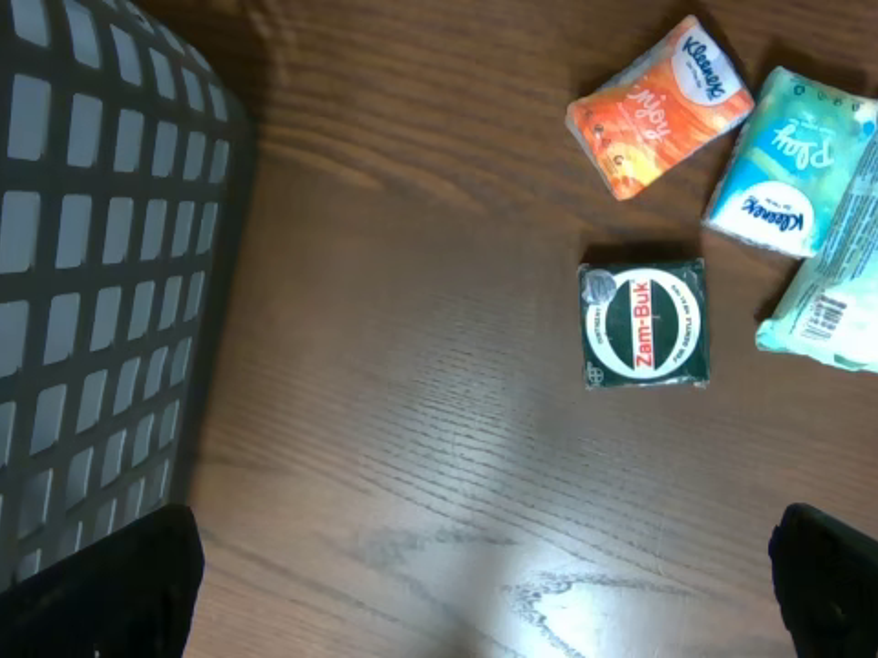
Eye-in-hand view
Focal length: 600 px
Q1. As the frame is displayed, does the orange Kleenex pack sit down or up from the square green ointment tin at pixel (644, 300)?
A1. up

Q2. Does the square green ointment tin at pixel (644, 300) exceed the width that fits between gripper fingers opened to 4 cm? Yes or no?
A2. yes

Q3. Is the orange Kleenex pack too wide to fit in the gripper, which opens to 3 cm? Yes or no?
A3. yes

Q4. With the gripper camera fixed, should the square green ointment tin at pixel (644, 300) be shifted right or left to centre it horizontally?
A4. left

